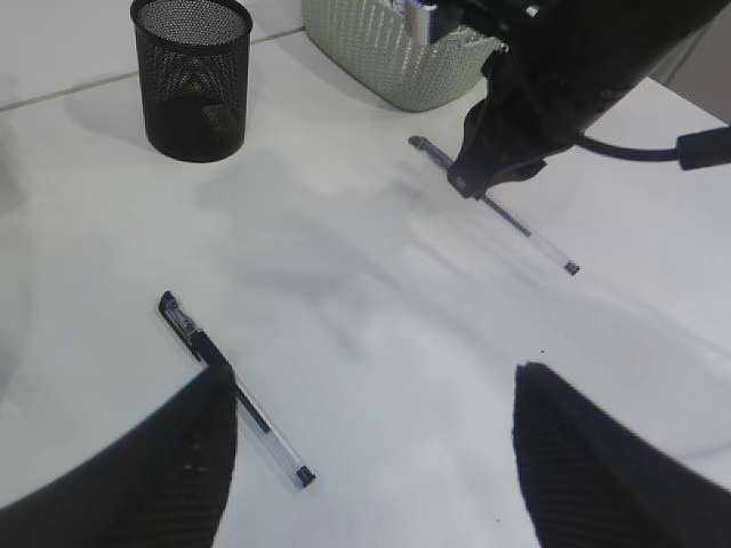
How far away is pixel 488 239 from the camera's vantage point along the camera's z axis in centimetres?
46.9

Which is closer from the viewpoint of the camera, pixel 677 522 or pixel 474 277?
pixel 677 522

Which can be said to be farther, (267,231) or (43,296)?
(267,231)

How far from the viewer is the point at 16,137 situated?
431mm

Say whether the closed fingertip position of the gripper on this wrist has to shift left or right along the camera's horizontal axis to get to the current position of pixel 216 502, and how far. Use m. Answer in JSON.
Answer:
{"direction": "left", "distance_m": 0.030}

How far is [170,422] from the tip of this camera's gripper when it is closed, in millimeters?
45

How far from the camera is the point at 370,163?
501mm

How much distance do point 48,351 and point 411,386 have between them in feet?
0.716

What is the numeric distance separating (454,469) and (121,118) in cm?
37.6

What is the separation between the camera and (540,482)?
104 millimetres

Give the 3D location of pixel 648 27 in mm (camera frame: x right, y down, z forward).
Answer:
(113, -91, 227)

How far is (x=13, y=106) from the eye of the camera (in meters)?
0.454

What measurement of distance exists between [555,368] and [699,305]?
0.166 meters

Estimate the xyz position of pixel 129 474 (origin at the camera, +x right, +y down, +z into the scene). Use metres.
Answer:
(-0.033, 0.030, 0.078)

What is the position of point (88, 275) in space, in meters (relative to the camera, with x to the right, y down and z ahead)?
(-0.180, 0.013, 0.367)

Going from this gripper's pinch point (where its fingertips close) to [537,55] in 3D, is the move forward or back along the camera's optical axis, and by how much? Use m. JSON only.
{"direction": "forward", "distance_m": 0.146}

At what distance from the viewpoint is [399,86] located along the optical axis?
54.4cm

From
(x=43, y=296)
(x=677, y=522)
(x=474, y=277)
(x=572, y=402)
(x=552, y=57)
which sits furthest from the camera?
(x=474, y=277)

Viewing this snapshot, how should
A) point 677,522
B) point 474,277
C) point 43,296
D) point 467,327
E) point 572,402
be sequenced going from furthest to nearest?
point 474,277, point 467,327, point 43,296, point 572,402, point 677,522

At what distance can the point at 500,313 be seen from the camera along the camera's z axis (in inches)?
16.48

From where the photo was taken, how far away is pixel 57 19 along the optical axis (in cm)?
53.7

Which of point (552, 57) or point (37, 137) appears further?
point (37, 137)

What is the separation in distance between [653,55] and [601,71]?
2.1 cm

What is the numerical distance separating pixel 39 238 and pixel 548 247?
1.267ft

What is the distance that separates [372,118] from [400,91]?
0.037 metres

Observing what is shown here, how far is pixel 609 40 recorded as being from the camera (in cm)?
23.7

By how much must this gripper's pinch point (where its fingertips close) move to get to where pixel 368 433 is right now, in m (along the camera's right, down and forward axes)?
(-0.001, 0.075, 0.216)
